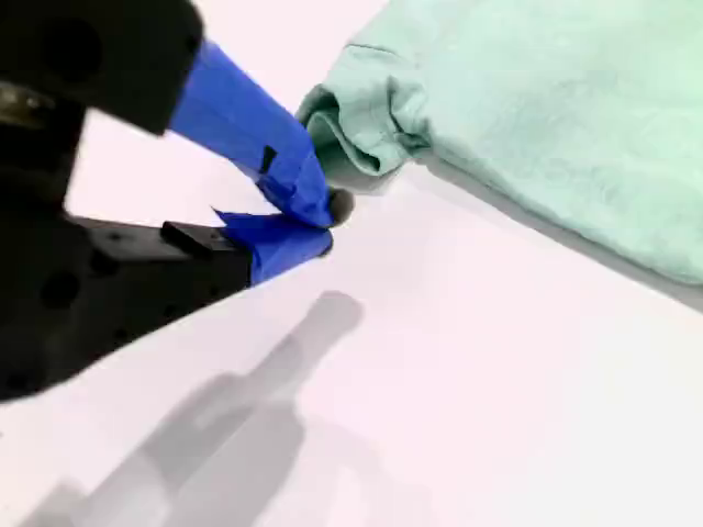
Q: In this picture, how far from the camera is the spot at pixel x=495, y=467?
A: 10.2 centimeters.
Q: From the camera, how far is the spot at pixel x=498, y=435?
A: 10.6 centimeters.
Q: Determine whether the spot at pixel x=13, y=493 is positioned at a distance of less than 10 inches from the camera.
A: Yes.
